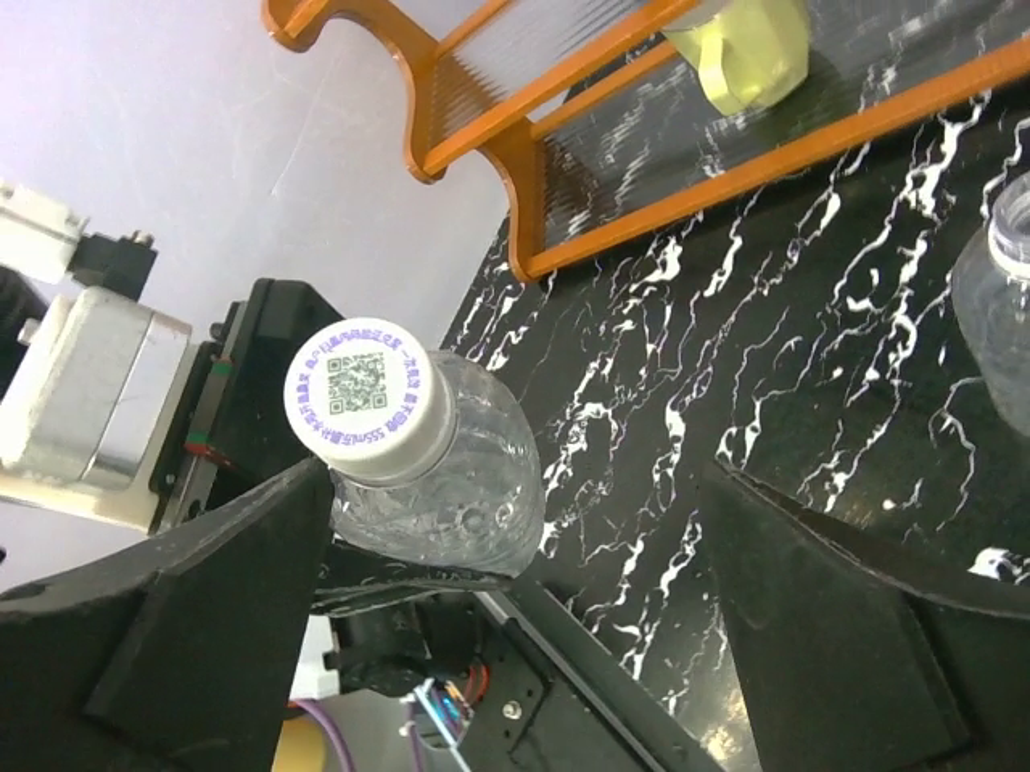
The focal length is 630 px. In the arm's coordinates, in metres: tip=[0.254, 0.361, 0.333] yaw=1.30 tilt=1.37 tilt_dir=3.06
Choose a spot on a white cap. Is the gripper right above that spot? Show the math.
White cap: at (370, 406)
Going straight down, the gripper lands at: (513, 474)
Gap right in the picture ≈ 0.008 m (as if seen from straight overhead; perspective puts the point's pixel left of the landing spot)
Gap up in the picture ≈ 0.002 m
Picture right, in the arm's axes = (cos(yaw), sin(yaw)) = (cos(1.30), sin(1.30)) = (0.267, 0.964)
Picture up, in the arm's axes = (-sin(yaw), cos(yaw)) = (-0.964, 0.267)
Move = gap right · picture right + gap up · picture up = 0.008 · (0.267, 0.964) + 0.002 · (-0.964, 0.267) = (0.000, 0.008) m
New position = tip + move = (0.254, 0.361) + (0.000, 0.008) = (0.254, 0.369) m
Length of the move = √(0.000² + 0.008²) = 0.008 m
Lined up (within 0.02 m)? 0.008 < 0.02, so yes
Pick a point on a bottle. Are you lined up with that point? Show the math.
Bottle: at (424, 438)
Going straight down, the gripper lands at: (513, 474)
Gap right in the picture ≈ 0.009 m (as if seen from straight overhead; perspective puts the point's pixel left of the landing spot)
Gap up in the picture ≈ -0.002 m
Picture right, in the arm's axes = (cos(yaw), sin(yaw)) = (cos(1.30), sin(1.30)) = (0.267, 0.964)
Picture up, in the arm's axes = (-sin(yaw), cos(yaw)) = (-0.964, 0.267)
Move = gap right · picture right + gap up · picture up = 0.009 · (0.267, 0.964) + (-0.002) · (-0.964, 0.267) = (0.004, 0.008) m
New position = tip + move = (0.254, 0.361) + (0.004, 0.008) = (0.258, 0.369) m
Length of the move = √(0.004² + 0.008²) = 0.009 m
Lined up (within 0.02 m)? 0.009 < 0.02, so yes
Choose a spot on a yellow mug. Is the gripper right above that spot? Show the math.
Yellow mug: at (745, 52)
Going straight down, the gripper lands at: (513, 474)
Gap right in the picture ≈ 0.017 m
Gap up in the picture ≈ 0.336 m
Picture right, in the arm's axes = (cos(yaw), sin(yaw)) = (cos(1.30), sin(1.30)) = (0.267, 0.964)
Picture up, in the arm's axes = (-sin(yaw), cos(yaw)) = (-0.964, 0.267)
Move = gap right · picture right + gap up · picture up = 0.017 · (0.267, 0.964) + 0.336 · (-0.964, 0.267) = (-0.319, 0.106) m
New position = tip + move = (0.254, 0.361) + (-0.319, 0.106) = (-0.065, 0.467) m
Length of the move = √((-0.319)² + 0.106²) = 0.336 m
Lined up (within 0.02 m)? 0.336 ≥ 0.02, so no
